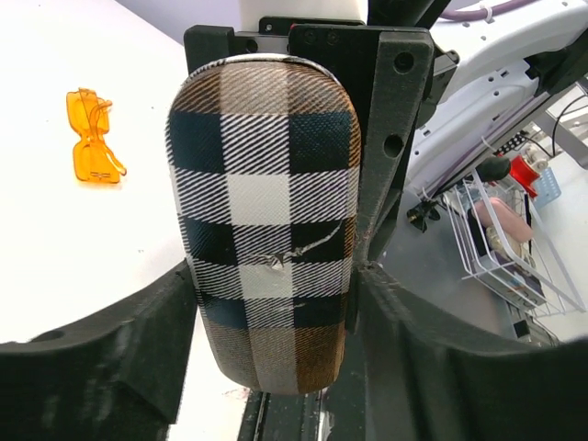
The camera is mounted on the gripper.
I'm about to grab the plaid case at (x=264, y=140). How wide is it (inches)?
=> 2.3 in
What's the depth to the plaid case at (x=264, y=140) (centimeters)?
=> 10.3 cm
